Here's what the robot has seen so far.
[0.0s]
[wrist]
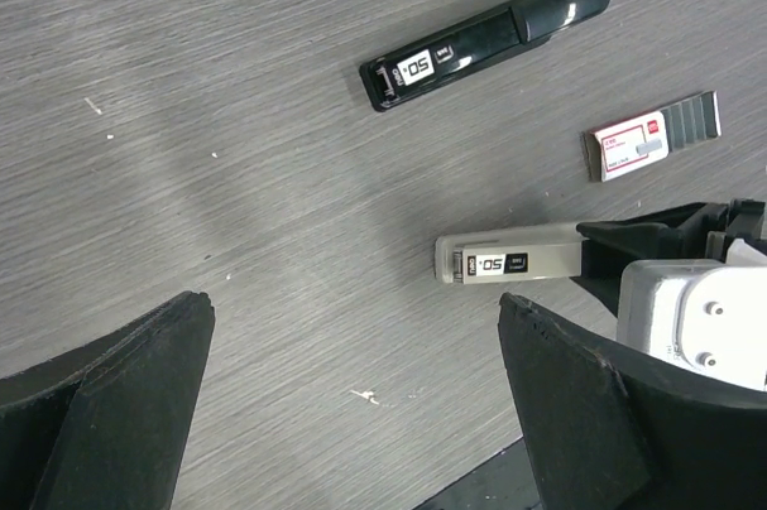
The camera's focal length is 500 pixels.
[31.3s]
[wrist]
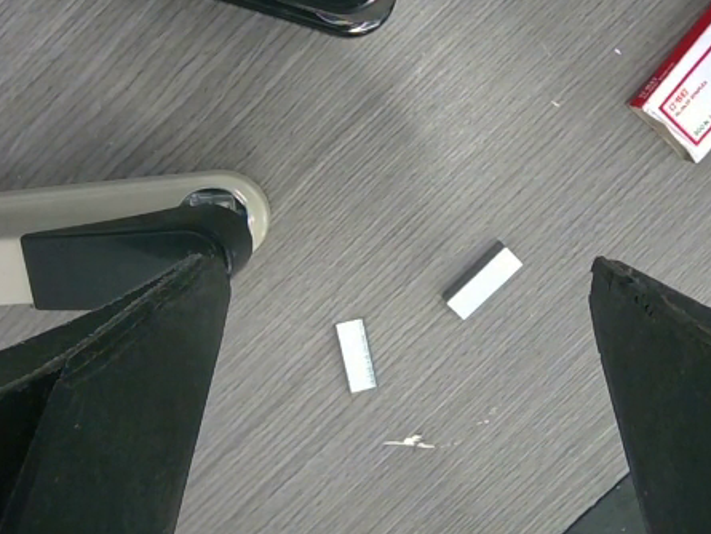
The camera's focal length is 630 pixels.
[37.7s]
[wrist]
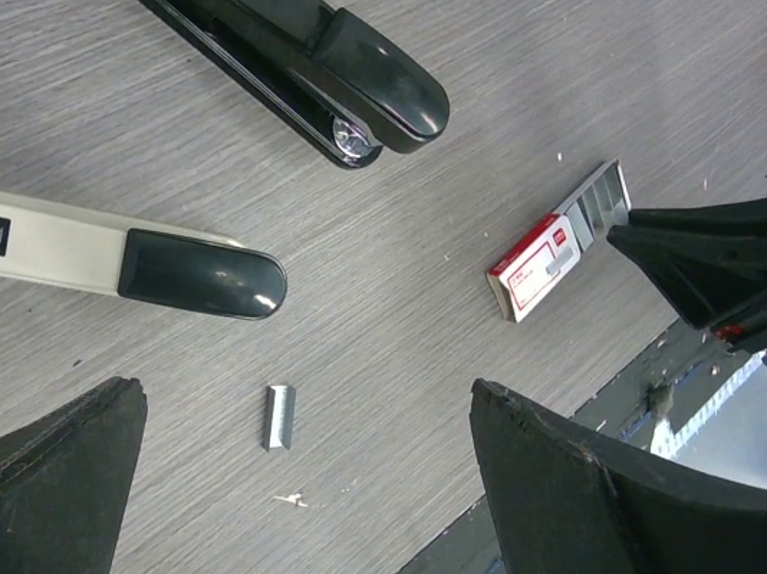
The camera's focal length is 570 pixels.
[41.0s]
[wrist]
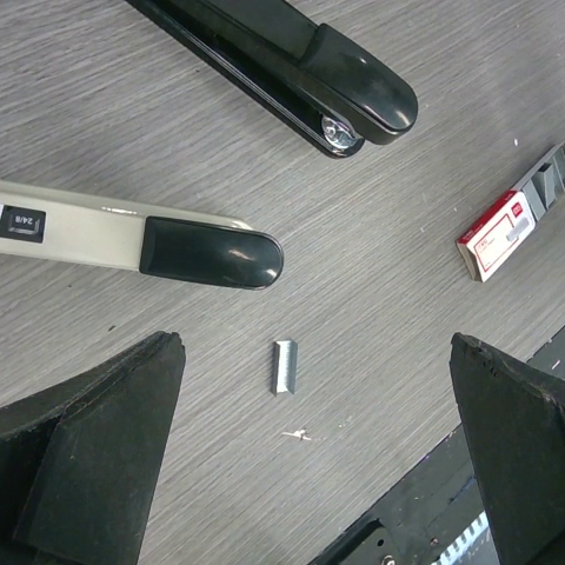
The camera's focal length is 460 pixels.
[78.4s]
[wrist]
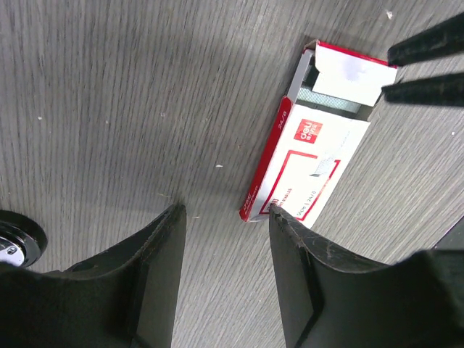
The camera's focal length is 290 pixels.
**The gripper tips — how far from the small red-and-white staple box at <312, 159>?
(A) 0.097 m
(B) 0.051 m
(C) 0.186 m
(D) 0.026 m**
(B)

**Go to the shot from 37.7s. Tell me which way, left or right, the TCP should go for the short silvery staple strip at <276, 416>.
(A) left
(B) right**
(A)

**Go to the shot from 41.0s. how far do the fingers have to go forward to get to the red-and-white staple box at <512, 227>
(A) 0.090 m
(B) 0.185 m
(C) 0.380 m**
(B)

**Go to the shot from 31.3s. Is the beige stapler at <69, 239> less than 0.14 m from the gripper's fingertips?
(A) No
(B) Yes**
(B)

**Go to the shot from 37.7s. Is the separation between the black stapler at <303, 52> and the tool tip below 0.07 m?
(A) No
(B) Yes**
(A)

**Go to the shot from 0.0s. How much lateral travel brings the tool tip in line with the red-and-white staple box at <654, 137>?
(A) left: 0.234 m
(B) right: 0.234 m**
(B)

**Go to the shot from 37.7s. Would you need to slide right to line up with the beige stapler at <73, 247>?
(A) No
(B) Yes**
(A)

